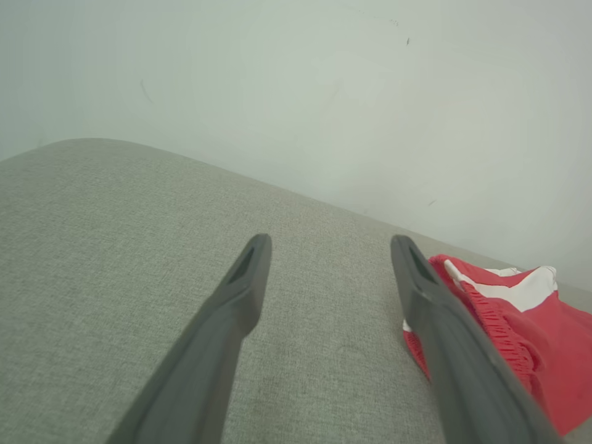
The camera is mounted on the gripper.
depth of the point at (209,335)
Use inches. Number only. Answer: 2.7
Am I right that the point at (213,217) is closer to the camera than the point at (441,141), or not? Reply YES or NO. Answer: YES
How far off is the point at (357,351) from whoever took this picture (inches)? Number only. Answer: 8.4
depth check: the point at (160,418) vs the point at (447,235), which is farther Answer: point at (447,235)
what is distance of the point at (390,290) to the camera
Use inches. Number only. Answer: 11.1
